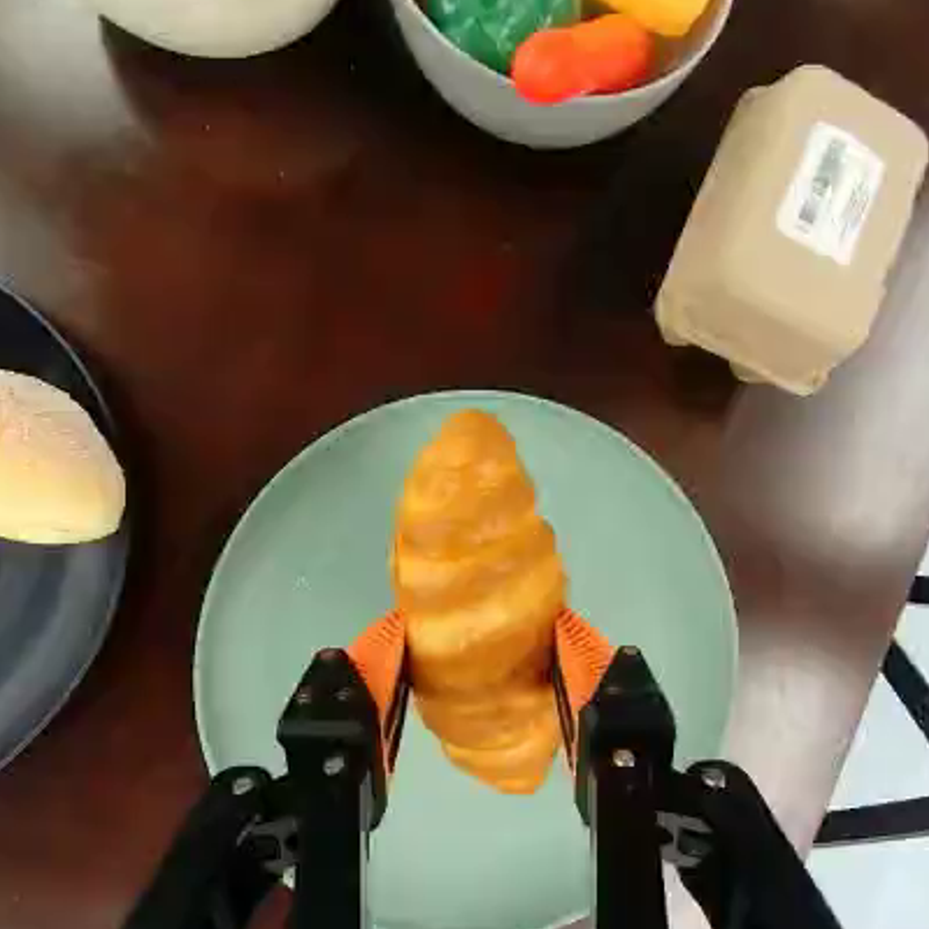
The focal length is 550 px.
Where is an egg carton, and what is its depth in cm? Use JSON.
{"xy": [739, 219], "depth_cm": 24.5}
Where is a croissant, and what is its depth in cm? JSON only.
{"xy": [481, 570], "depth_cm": 16.8}
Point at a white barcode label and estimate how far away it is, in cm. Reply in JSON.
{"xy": [830, 198], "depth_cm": 24.8}
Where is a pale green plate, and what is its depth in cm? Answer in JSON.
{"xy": [277, 570], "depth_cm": 25.8}
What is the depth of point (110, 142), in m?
0.270
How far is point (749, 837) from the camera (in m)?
0.106
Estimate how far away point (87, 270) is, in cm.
26.5
